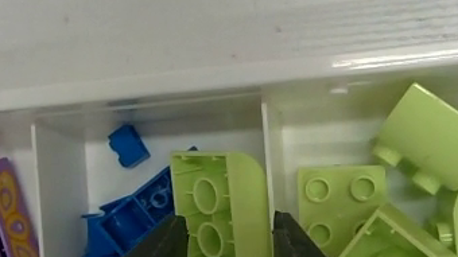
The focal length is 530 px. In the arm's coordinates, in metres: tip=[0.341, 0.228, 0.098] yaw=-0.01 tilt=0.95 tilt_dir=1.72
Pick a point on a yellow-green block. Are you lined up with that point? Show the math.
Yellow-green block: pixel (217, 185)
Where the gripper would land, going straight down: (244, 221)
Gap right in the image ~ -0.009 m
Gap up in the image ~ 0.011 m
Image right, in the arm's axes = (cos(yaw), sin(yaw)) = (cos(-0.01), sin(-0.01)) = (1.000, -0.010)
Image up, in the arm's axes = (-sin(yaw), cos(yaw)) = (0.010, 1.000)
Move = gap right * image right + gap up * image up = -0.009 * (1.000, -0.010) + 0.011 * (0.010, 1.000) = (-0.009, 0.011) m
Target = tip + move = (0.341, 0.228) + (-0.009, 0.011) = (0.332, 0.239) m
Distance to move = sqrt((-0.009)**2 + 0.011**2) = 0.014 m
Lined up (within 0.02 m)? 0.014 < 0.02, so yes
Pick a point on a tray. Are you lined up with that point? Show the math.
Tray: pixel (420, 55)
Where the gripper would land, going straight down: (244, 221)
Gap right in the image ~ 0.055 m
Gap up in the image ~ 0.048 m
Image right, in the arm's axes = (cos(yaw), sin(yaw)) = (cos(-0.01), sin(-0.01)) = (1.000, -0.010)
Image up, in the arm's axes = (-sin(yaw), cos(yaw)) = (0.010, 1.000)
Move = gap right * image right + gap up * image up = 0.055 * (1.000, -0.010) + 0.048 * (0.010, 1.000) = (0.055, 0.047) m
Target = tip + move = (0.341, 0.228) + (0.055, 0.047) = (0.396, 0.275) m
Distance to move = sqrt(0.055**2 + 0.047**2) = 0.072 m
Lined up (within 0.02 m)? 0.072 >= 0.02, so no
